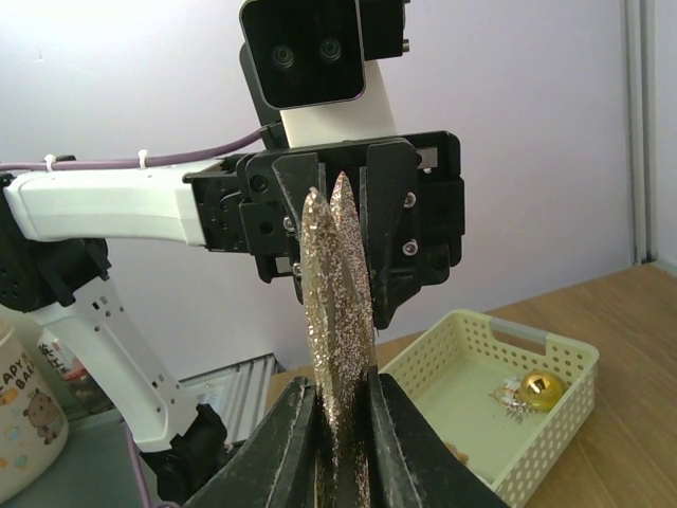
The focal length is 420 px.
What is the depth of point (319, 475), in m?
0.08
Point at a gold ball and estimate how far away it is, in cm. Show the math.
Pixel: (542, 388)
Endpoints: (530, 404), (551, 374)
Size in pixels = sqrt((551 - 530)**2 + (404 - 374)**2) = 37 px
True size ~ 4.5 cm
Distance from the camera = focal length * true size / size in pixels = 420 * 4.5 / 37 = 51.1 cm
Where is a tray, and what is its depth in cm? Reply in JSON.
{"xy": [450, 370], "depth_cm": 62.0}
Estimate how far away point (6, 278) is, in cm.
35.6
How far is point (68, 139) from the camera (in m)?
0.63
